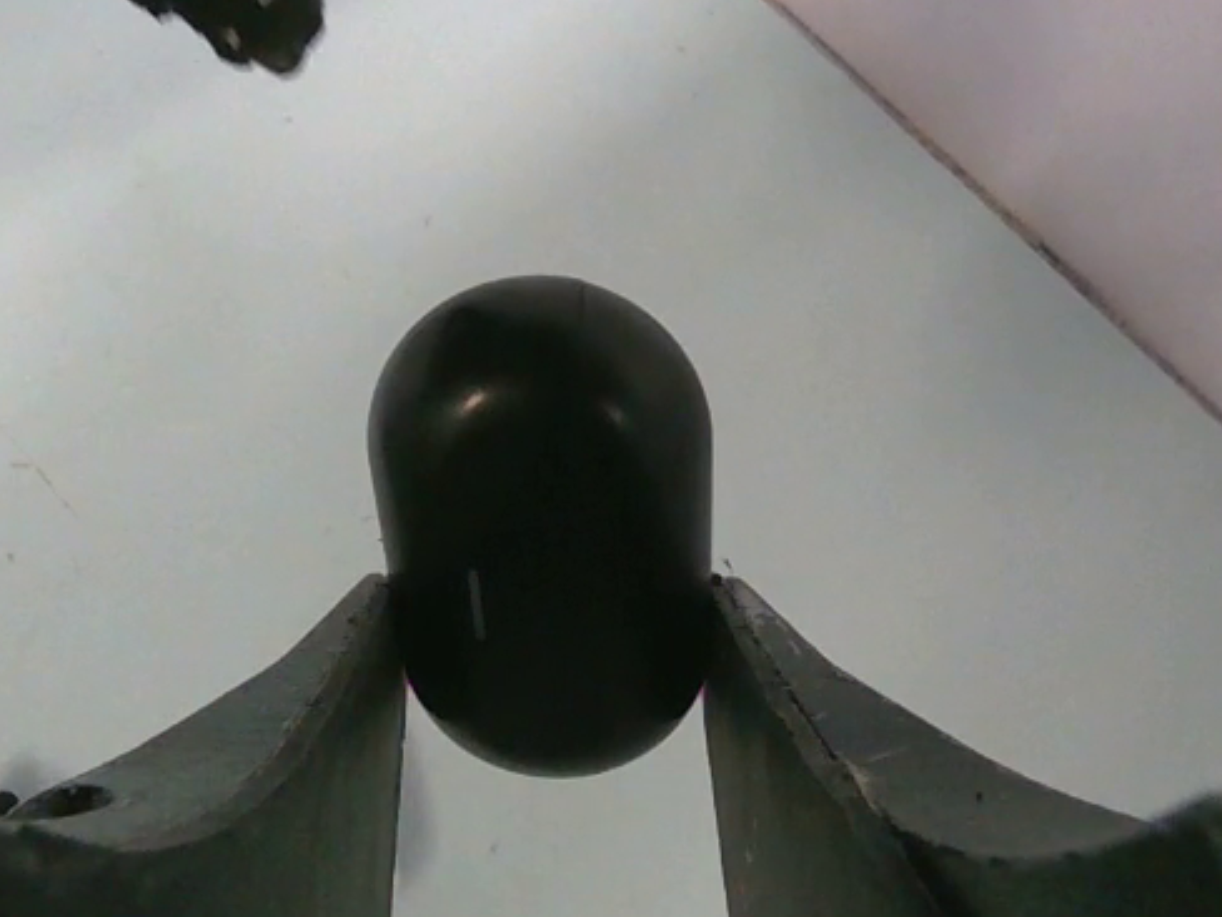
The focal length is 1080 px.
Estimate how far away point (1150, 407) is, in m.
0.479
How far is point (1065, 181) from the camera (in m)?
0.472
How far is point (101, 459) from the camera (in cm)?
40.3
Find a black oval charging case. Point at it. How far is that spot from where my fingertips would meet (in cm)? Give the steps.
Where the fingertips would meet: pixel (558, 602), depth ≈ 14.9 cm
Black oval charging case: pixel (542, 527), depth ≈ 11.8 cm
Forward = object depth - fingertip depth = 11.8 - 14.9 = -3.1 cm
Right of the fingertips ≈ -0.2 cm
Down from the fingertips ≈ -1.2 cm
Distance = √(forward² + right² + down²) = √((-3.1)² + (-0.2)² + (-1.2)²) = 3.3 cm
